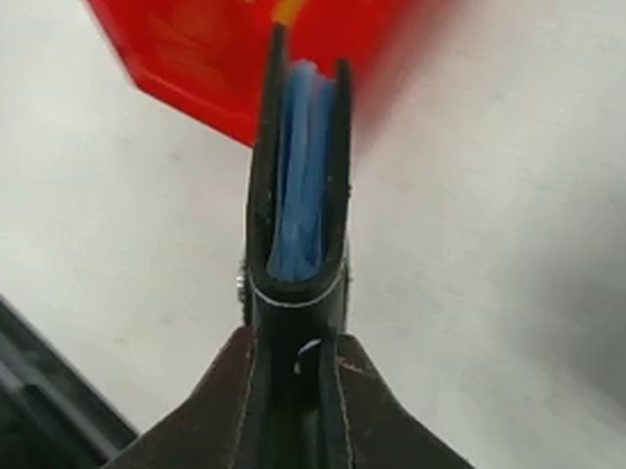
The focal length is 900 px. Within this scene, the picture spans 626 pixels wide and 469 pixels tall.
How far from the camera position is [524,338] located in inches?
11.07

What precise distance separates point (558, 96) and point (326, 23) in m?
0.081

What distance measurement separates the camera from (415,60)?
1.061ft

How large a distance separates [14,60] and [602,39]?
0.460m

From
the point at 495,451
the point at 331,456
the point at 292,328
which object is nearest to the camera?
the point at 331,456

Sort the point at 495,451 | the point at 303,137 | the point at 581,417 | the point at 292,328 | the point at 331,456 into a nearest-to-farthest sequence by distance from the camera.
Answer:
1. the point at 331,456
2. the point at 292,328
3. the point at 303,137
4. the point at 581,417
5. the point at 495,451

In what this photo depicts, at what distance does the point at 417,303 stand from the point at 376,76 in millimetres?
88

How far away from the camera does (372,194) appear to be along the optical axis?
0.338 metres

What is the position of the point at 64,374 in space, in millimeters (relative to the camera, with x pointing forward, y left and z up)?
(537, 149, -84)

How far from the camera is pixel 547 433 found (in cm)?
27.3

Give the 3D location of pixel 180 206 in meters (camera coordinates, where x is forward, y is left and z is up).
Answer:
(0.442, 0.065, 0.014)

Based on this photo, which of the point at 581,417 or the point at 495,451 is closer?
the point at 581,417

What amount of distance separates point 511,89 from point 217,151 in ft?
0.553

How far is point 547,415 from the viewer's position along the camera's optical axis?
0.896 ft

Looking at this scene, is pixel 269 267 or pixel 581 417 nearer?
pixel 269 267

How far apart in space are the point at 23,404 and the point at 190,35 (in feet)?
0.985

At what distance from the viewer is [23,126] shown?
59.6cm

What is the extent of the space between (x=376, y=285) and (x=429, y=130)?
0.198 ft

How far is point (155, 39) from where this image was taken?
0.342 meters

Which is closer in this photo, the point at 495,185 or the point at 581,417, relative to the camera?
the point at 581,417

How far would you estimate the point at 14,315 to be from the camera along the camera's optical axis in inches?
23.83

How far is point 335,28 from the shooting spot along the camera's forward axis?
30.2cm

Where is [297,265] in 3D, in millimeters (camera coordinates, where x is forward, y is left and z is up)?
(140, 2, -5)
